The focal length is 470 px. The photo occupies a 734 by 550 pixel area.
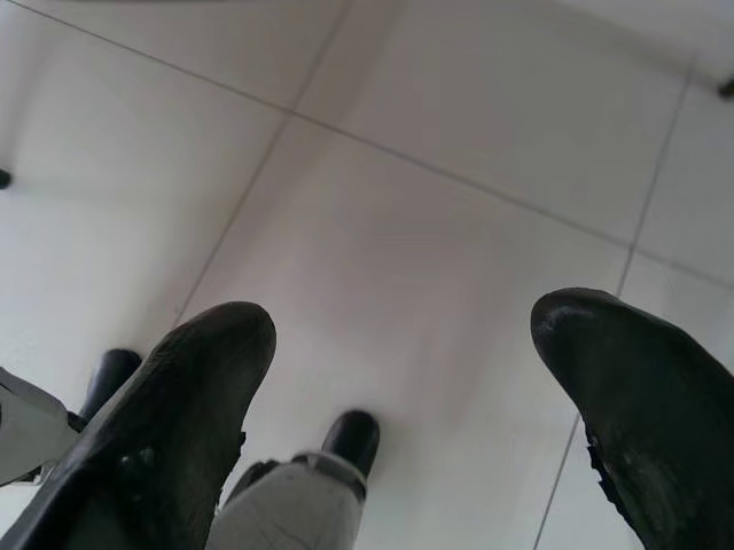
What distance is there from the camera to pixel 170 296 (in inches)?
27.07

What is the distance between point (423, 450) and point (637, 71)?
753 millimetres

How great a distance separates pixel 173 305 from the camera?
68.2 cm

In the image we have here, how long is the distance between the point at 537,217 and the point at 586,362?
27.19 inches

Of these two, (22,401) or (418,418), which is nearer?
(22,401)

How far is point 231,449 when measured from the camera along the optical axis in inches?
3.29

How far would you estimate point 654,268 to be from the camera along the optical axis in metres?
0.700

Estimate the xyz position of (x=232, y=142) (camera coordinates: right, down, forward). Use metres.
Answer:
(-0.221, -0.211, 0.788)

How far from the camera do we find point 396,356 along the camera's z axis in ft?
2.173

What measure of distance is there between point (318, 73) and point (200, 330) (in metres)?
0.814

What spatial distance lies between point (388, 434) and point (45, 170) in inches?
27.87

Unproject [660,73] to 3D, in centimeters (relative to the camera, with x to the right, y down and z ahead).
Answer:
(52.8, -34.6, 83.1)

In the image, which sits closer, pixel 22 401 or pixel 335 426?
pixel 22 401

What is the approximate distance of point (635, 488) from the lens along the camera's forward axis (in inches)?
2.88

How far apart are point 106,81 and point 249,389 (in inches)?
37.12

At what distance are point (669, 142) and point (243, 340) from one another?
895 millimetres

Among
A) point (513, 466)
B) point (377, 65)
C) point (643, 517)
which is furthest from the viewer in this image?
point (377, 65)

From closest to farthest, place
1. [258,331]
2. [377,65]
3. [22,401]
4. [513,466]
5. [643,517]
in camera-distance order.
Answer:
[643,517], [258,331], [22,401], [513,466], [377,65]

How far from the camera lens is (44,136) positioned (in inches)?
31.98

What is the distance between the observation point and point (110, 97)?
0.837 m

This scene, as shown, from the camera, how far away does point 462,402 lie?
2.112 feet

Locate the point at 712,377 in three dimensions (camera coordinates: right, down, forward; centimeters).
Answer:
(4.8, 1.5, 6.4)

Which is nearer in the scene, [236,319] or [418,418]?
[236,319]
